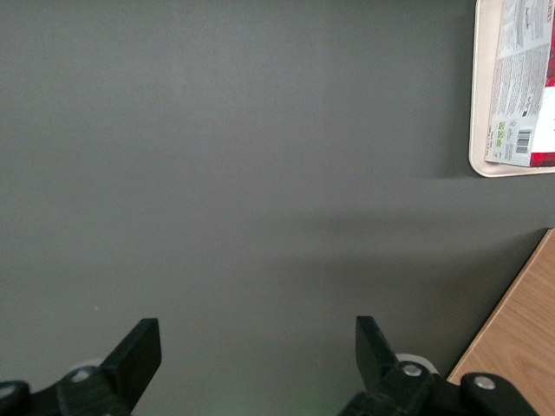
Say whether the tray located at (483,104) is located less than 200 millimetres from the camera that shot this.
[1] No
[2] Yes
1
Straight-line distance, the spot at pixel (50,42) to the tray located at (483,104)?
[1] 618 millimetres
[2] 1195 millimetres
1
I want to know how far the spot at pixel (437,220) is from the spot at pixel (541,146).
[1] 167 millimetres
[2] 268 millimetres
1
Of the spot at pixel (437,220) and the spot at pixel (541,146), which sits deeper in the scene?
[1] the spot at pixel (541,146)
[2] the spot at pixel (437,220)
2
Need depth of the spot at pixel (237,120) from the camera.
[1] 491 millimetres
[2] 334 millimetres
1
